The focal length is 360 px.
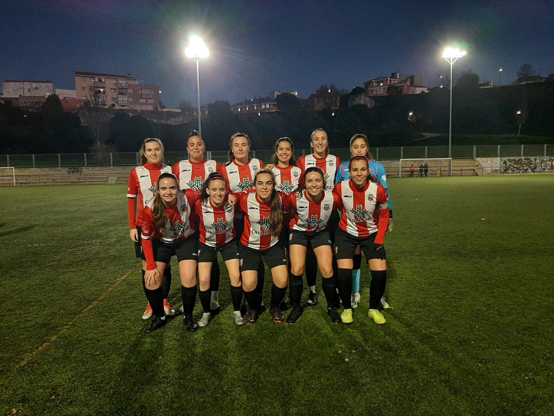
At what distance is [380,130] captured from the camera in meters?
57.2

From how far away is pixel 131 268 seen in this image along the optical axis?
5488 mm

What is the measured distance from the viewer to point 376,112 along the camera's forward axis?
63.2m

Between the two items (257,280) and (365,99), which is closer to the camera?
(257,280)

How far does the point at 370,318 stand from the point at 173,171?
2.63m

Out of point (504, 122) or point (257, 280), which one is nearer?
point (257, 280)

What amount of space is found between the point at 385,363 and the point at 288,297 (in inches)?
66.1

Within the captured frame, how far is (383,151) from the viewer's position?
30.2 meters

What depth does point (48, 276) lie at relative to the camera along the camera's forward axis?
511 centimetres

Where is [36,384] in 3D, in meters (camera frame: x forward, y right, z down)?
(2.56, -1.72, 1.26)

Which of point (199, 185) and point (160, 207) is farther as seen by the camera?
point (199, 185)

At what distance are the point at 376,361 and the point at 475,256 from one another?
12.2ft

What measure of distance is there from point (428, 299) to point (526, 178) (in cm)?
2276

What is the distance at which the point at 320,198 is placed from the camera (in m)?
3.70

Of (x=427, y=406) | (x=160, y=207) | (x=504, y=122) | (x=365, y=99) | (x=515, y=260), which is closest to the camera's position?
(x=427, y=406)

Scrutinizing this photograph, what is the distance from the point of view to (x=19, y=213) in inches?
445

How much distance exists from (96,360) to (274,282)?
1.68 m

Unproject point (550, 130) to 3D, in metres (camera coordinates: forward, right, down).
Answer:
(49.47, 37.76, -10.71)

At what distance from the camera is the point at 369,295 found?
14.1ft

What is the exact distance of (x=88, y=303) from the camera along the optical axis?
4086mm

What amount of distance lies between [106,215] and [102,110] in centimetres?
5106

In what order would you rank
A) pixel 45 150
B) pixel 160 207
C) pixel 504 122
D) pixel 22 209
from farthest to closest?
pixel 504 122
pixel 45 150
pixel 22 209
pixel 160 207

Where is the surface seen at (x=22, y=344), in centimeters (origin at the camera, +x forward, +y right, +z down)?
(312, -222, 119)
